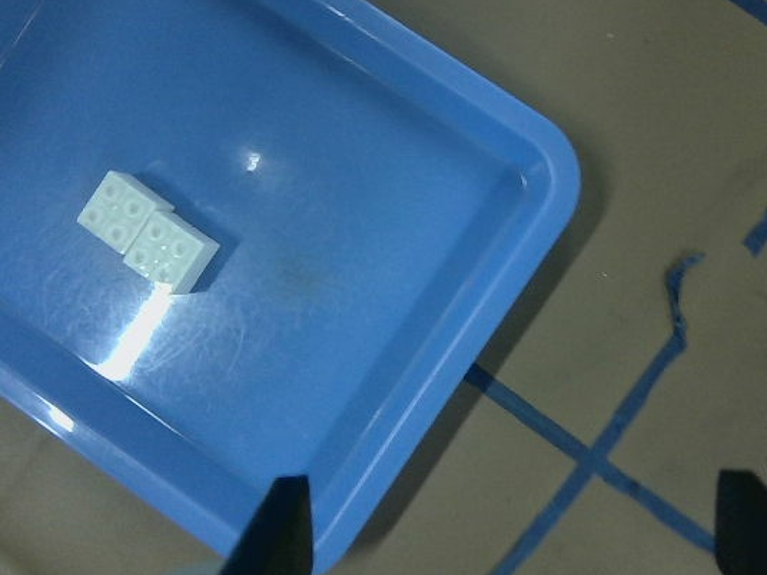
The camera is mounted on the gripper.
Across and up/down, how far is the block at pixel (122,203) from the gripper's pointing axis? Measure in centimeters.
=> left: 18.8, up: 6.0
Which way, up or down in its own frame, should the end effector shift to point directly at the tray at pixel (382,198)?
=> up
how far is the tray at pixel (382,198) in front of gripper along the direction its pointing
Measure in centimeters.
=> 20.1
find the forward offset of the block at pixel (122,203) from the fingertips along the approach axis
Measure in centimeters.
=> 19.2
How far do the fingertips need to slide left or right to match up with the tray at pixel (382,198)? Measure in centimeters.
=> left: 5.4
